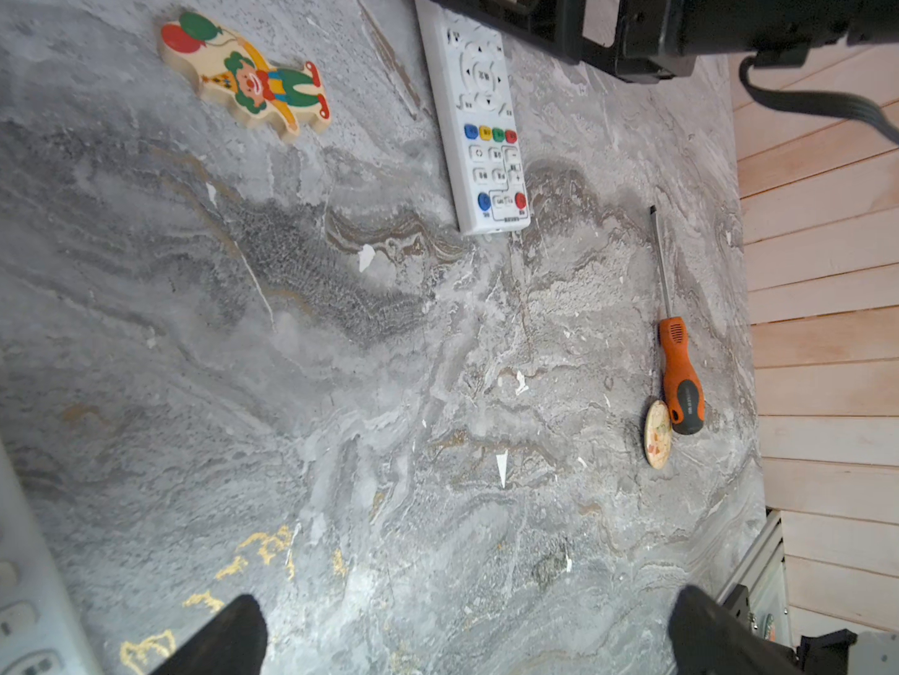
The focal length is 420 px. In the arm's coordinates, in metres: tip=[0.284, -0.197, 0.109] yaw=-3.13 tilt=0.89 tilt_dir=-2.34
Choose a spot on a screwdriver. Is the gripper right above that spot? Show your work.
Screwdriver: pixel (682, 385)
Where the gripper would land: (300, 536)
Gap right in the picture ≈ 0.329 m
Gap up in the picture ≈ 0.075 m
Picture right, in the arm's axes = (cos(yaw), sin(yaw)) = (cos(-3.13), sin(-3.13)) = (-1.000, -0.012)
Picture up, in the arm's axes = (-sin(yaw), cos(yaw)) = (0.012, -1.000)
Move = gap right × picture right + gap up × picture up = 0.329 × (-1.000, -0.012) + 0.075 × (0.012, -1.000) = (-0.328, -0.079) m
Target = tip + move = (0.284, -0.197) + (-0.328, -0.079) = (-0.044, -0.276) m
Length of the move = √((-0.328)² + (-0.079)²) = 0.337 m
Lined up (within 0.02 m)? 0.337 ≥ 0.02, so no
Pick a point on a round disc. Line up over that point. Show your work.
Round disc: pixel (658, 426)
Where the gripper would land: (300, 536)
Gap right in the picture ≈ 0.305 m
Gap up in the picture ≈ 0.040 m
Picture right, in the arm's axes = (cos(yaw), sin(yaw)) = (cos(-3.13), sin(-3.13)) = (-1.000, -0.012)
Picture up, in the arm's axes = (-sin(yaw), cos(yaw)) = (0.012, -1.000)
Move = gap right × picture right + gap up × picture up = 0.305 × (-1.000, -0.012) + 0.040 × (0.012, -1.000) = (-0.305, -0.044) m
Target = tip + move = (0.284, -0.197) + (-0.305, -0.044) = (-0.021, -0.241) m
Length of the move = √((-0.305)² + (-0.044)²) = 0.308 m
Lined up to begin with (within 0.02 m)? 0.308 ≥ 0.02, so no
